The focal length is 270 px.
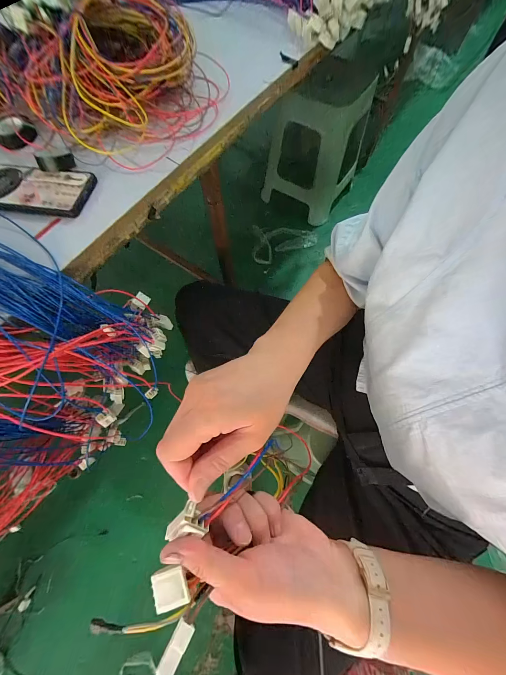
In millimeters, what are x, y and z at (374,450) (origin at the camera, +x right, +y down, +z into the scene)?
(163, 152, 366)

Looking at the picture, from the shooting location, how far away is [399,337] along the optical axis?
0.852 ft

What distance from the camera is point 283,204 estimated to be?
4.382 ft

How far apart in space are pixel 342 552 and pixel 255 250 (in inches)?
45.15

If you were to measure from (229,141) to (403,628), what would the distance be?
59.1 centimetres

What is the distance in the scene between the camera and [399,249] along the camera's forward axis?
0.804ft

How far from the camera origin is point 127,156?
38.4 centimetres

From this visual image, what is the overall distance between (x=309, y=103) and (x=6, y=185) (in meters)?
0.938

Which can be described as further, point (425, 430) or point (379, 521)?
point (379, 521)

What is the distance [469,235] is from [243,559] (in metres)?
0.278

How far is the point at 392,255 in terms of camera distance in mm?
252

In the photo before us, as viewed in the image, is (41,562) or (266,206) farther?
(266,206)

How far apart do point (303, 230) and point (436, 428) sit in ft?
3.894

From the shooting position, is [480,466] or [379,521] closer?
[480,466]

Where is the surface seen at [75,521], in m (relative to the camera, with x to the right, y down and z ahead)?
(-0.582, 0.602, 0.846)

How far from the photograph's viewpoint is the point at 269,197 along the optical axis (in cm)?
132.9

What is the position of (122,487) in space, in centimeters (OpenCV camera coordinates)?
(-45.3, 51.5, 89.7)

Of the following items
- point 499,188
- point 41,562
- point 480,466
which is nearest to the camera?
point 499,188

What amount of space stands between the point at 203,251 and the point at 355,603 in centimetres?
110.4

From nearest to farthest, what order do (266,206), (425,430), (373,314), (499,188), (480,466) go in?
(499,188)
(480,466)
(425,430)
(373,314)
(266,206)

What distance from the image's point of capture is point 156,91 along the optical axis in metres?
0.403

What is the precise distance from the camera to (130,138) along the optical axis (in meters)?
0.389

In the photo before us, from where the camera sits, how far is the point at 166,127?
40.2 centimetres
